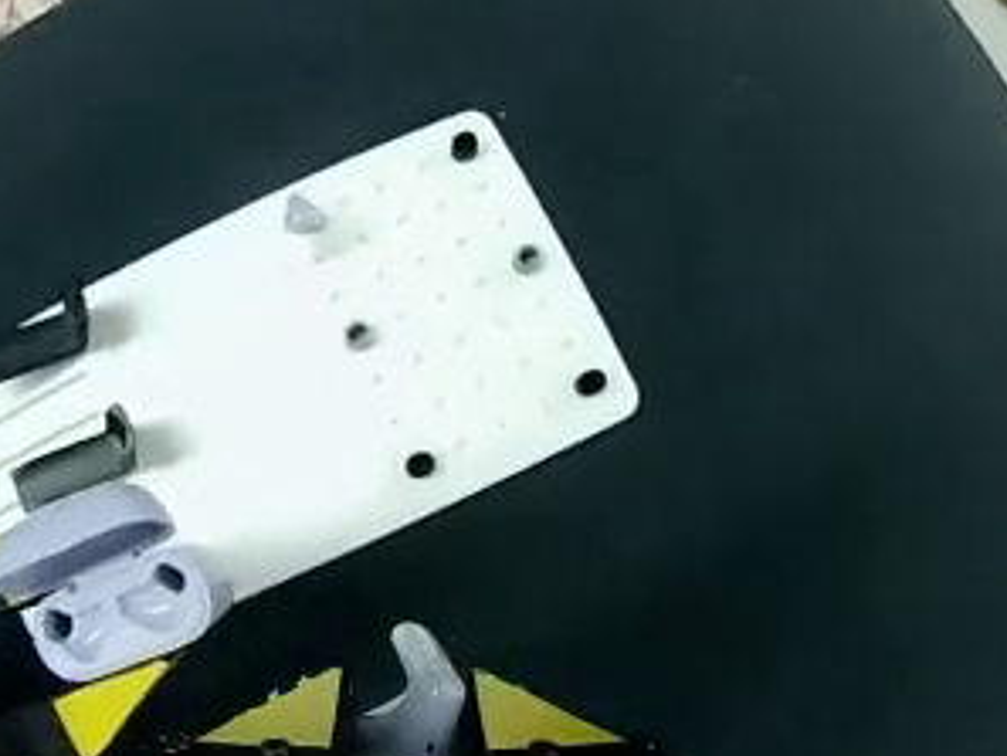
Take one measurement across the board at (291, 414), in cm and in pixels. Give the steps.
Actual size ≈ 15.8 cm
Edge pixels: (204, 229), (355, 548)
Size in pixels = √((355 − 204)² + (548 − 229)²) = 353 px
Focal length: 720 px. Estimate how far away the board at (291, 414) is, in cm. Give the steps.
Distance = focal length × actual size ÷ size in pixels = 720 × 15.8 ÷ 353 = 32.2 cm
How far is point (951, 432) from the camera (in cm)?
30.8
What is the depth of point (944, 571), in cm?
30.1
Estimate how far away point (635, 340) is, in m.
0.31
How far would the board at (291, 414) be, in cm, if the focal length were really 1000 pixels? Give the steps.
Distance = focal length × actual size ÷ size in pixels = 1000 × 15.8 ÷ 353 = 44.8 cm
